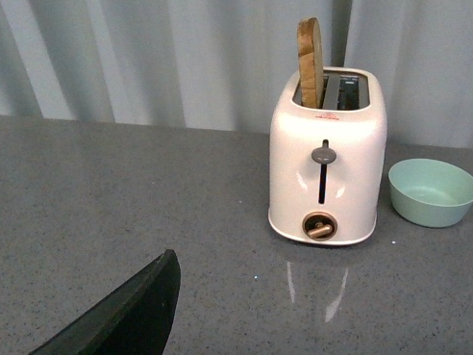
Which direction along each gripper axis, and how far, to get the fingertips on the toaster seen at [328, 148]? 2.4 centimetres right; 8.6 centimetres down; 26.2 centimetres forward
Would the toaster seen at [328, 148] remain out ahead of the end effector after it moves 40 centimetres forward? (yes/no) no
